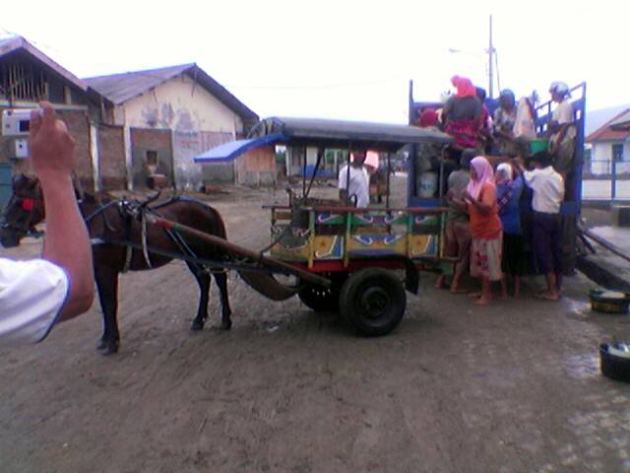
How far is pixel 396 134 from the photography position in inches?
241

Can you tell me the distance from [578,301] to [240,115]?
21.3 m

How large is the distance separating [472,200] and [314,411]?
3874 millimetres

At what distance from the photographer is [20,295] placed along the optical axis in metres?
1.28

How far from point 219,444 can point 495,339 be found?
10.7 ft

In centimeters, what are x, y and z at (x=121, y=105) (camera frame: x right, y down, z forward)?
(-702, -473, 2095)

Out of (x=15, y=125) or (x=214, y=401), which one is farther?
(x=214, y=401)

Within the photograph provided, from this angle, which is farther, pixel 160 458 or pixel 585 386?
pixel 585 386

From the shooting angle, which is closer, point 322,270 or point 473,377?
point 473,377

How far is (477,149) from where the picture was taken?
848 centimetres

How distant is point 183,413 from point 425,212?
3306mm

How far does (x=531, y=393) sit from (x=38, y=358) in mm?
4194

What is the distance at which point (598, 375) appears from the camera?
470cm

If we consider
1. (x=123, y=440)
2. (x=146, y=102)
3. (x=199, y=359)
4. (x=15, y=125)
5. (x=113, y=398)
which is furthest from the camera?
(x=146, y=102)

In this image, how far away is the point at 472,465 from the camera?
10.8 feet

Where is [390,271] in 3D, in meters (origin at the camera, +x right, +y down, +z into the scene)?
(0.79, 0.37, 6.05)

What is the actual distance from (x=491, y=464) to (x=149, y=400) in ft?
7.93

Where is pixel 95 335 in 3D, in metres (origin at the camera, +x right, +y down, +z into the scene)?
(-2.22, 1.00, 5.86)

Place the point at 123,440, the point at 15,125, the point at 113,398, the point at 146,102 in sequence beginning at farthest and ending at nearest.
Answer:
the point at 146,102 → the point at 113,398 → the point at 123,440 → the point at 15,125

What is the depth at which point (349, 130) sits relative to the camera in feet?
19.3

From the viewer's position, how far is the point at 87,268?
141 cm

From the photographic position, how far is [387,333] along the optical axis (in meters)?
5.88

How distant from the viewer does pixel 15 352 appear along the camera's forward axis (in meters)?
5.27
